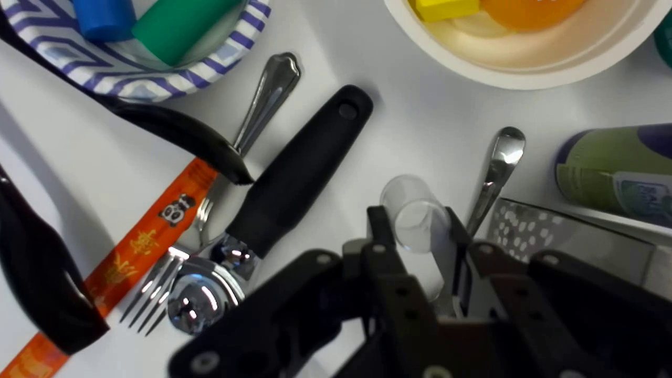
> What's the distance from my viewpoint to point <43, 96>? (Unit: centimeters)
The camera is 23.8cm from point <43, 96>.
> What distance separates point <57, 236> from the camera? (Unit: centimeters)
It's 22.7cm away.
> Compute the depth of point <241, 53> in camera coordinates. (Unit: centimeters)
Point <241, 53> sits about 20.3cm away.
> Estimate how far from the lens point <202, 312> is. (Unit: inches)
8.9in or so.
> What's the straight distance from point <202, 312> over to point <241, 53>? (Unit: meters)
roughly 0.149m
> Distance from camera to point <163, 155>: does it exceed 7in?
yes
